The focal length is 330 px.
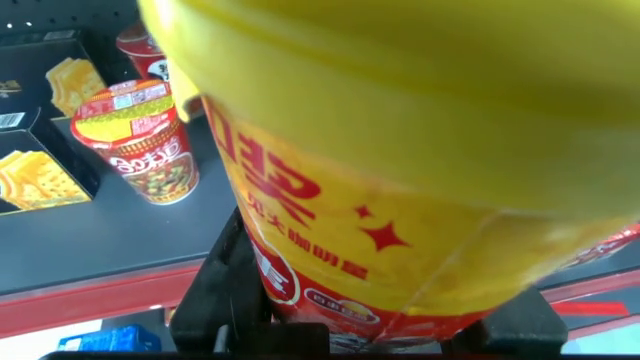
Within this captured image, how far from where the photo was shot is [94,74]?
0.399m

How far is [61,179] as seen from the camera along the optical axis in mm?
321

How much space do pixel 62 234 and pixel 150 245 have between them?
3.71 inches

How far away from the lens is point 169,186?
0.326 meters

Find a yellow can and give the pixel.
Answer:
[401, 150]

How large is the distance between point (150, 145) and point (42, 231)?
0.169 m

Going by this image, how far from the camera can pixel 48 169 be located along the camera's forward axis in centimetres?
30.9

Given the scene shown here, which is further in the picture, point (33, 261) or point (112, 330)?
point (112, 330)

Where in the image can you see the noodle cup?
(140, 140)

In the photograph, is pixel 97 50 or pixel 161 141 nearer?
pixel 161 141

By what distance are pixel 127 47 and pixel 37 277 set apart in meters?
0.244

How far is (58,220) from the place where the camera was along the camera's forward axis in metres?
0.338

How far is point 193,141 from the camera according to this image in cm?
40.9

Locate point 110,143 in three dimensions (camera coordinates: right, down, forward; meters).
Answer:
(-0.168, -0.032, 0.261)

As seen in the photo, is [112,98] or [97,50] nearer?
[112,98]

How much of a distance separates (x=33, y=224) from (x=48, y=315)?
0.099 metres

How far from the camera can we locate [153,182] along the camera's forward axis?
313mm

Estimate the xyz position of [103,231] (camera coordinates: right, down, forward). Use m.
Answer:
(-0.220, 0.049, 0.330)

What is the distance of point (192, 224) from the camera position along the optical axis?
335mm
